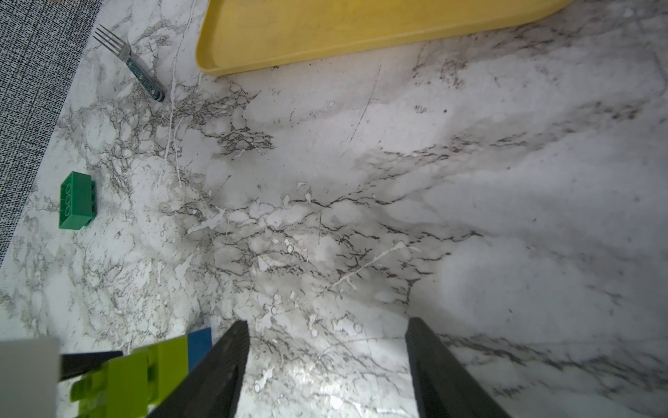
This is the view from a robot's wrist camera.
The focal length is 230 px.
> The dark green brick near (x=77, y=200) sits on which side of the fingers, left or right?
left
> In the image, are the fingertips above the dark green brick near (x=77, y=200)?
no
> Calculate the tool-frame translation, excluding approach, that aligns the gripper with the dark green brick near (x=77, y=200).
31.6 cm to the left, 4.2 cm down
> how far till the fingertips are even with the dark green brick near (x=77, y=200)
20.0 cm
